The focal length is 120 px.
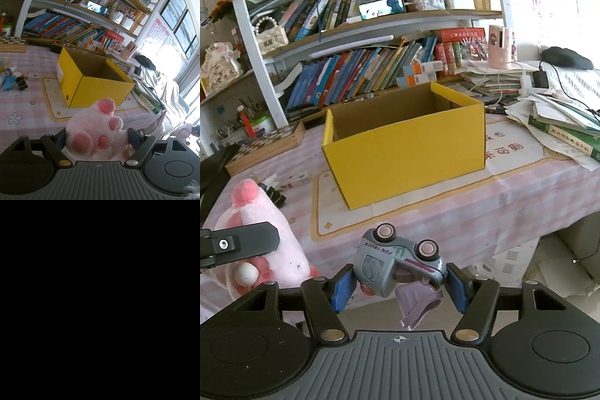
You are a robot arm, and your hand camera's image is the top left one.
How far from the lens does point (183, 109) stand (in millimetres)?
2552

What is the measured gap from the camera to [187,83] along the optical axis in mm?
2910

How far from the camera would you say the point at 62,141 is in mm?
109

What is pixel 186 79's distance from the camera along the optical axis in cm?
292.3

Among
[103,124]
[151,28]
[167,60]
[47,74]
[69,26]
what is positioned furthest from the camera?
[167,60]

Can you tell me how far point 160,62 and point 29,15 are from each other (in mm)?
2122

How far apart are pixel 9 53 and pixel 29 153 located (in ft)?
1.91

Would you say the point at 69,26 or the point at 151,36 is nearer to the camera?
the point at 69,26

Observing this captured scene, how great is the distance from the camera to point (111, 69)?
1.716ft

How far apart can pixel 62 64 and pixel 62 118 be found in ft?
0.66

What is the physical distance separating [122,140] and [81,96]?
227mm

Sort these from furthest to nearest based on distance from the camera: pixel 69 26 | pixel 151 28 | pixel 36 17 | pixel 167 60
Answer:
pixel 167 60
pixel 151 28
pixel 69 26
pixel 36 17

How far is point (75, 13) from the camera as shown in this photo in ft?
2.19

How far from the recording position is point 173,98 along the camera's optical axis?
2302 mm

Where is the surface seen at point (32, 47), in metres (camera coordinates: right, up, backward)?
(-0.404, 0.320, -0.550)

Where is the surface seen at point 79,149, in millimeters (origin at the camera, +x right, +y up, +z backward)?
(-20, -49, -107)

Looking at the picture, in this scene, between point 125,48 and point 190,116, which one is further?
point 190,116

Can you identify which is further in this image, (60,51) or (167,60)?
(167,60)

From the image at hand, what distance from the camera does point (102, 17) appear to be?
66.6cm

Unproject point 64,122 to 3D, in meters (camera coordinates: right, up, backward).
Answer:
(-0.095, -0.062, -0.296)

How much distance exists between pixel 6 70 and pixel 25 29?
1.537 feet

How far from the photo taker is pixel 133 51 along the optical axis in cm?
83.2

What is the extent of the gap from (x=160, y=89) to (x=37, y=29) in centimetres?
199.5
